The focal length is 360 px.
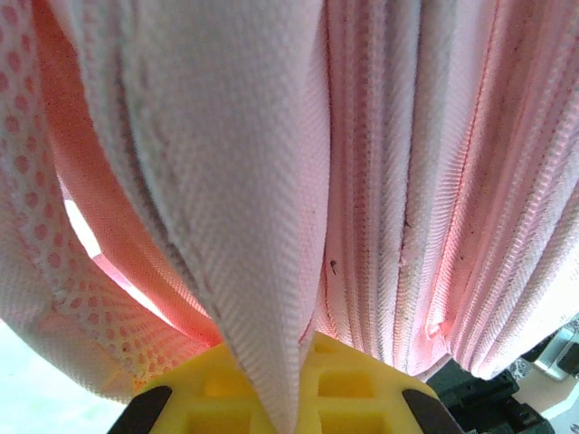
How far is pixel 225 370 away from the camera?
0.072 metres

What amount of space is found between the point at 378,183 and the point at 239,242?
4.4 cm

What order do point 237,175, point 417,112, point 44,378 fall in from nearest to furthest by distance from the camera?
1. point 237,175
2. point 417,112
3. point 44,378

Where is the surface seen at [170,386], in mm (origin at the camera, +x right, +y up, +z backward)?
(-21, -30, -64)

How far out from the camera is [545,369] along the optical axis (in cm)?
26.1

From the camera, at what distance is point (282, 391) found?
5.8cm

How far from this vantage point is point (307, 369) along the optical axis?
7.0 cm

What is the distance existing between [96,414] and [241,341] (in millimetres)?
226

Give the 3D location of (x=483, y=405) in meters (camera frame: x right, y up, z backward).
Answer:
(0.145, -0.134, -0.254)

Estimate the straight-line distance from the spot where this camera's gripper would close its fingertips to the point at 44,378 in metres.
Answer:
0.172

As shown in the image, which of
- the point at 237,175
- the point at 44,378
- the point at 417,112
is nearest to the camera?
the point at 237,175

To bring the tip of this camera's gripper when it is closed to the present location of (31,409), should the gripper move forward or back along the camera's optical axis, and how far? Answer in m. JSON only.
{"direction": "forward", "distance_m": 0.104}

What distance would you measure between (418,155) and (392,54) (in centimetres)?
2.5

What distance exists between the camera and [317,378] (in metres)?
0.069

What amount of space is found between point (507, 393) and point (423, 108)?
0.271 m

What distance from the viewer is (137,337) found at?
0.289 feet

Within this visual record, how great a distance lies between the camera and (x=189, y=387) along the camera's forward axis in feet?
0.210

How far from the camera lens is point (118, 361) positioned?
85 millimetres

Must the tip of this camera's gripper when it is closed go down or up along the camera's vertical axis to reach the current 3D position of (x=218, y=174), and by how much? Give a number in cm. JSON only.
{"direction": "up", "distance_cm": 4.1}

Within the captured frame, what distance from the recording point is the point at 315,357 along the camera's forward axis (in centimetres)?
7.5

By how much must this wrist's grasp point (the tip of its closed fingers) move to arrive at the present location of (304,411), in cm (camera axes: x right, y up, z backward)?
(0.3, 0.3, 3.7)

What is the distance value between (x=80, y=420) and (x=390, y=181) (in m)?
0.248

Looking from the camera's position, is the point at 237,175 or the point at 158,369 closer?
the point at 237,175

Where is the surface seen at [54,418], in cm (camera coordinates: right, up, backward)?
(-13.7, -11.8, -21.0)

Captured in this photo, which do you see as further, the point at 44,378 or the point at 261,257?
the point at 44,378

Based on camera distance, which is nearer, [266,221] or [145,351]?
[266,221]

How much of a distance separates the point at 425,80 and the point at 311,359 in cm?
6.3
